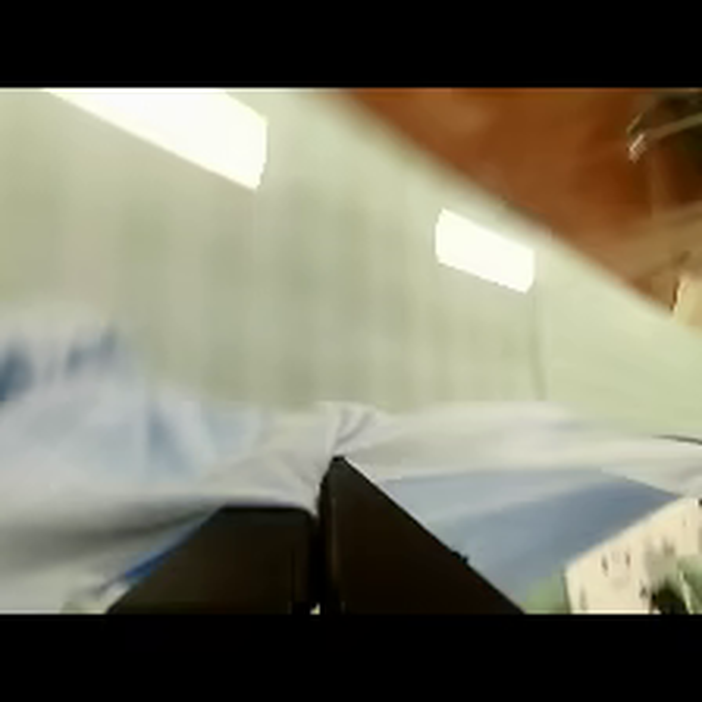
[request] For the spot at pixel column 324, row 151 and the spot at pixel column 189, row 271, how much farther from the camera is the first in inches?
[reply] 6.4 inches.
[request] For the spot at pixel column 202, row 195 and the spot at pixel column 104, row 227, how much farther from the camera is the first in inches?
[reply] 2.9 inches.
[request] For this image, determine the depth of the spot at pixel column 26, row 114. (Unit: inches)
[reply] 17.9 inches.
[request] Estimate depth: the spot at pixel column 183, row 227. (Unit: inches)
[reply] 20.5 inches.
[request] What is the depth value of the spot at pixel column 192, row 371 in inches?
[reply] 20.3 inches.
